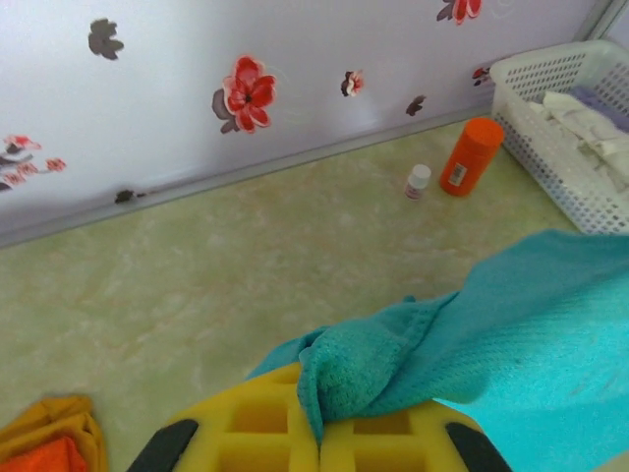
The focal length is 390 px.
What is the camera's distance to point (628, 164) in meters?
0.561

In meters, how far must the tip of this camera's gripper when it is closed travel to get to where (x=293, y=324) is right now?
0.382

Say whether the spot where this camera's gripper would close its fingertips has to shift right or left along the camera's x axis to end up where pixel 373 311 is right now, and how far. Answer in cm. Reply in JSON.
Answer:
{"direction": "right", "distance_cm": 7.3}

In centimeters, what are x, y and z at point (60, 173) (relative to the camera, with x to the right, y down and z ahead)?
(-32.8, -8.0, 49.4)

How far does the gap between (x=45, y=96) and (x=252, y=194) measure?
0.267 meters

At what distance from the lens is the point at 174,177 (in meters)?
0.574

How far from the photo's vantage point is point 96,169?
1.676ft

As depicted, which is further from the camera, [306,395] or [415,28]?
[415,28]

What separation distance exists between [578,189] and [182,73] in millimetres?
534

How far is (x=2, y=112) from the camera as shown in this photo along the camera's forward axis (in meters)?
0.409

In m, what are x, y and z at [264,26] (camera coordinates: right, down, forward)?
(-0.057, -0.242, 0.443)

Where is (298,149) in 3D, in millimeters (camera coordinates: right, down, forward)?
(-26, -139, 627)

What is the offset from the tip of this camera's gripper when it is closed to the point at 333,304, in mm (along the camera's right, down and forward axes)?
(23, 56, 389)

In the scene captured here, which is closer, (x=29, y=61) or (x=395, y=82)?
(x=29, y=61)

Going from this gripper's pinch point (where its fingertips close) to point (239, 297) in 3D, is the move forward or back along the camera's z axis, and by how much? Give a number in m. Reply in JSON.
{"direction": "forward", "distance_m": 0.388}

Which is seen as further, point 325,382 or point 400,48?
point 400,48

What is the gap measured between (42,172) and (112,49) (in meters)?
0.193

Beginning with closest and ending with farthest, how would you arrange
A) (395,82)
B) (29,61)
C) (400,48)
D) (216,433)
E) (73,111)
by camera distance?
(216,433), (29,61), (73,111), (400,48), (395,82)

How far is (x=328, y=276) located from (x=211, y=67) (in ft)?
0.965

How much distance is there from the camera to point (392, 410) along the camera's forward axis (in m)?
0.070

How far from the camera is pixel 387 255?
1.717ft

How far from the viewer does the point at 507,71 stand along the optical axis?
1.936ft

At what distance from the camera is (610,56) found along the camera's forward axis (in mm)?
633

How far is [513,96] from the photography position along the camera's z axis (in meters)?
0.549

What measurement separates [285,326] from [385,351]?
40.2cm

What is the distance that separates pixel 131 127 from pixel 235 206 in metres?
0.167

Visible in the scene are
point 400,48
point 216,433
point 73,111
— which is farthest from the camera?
point 400,48
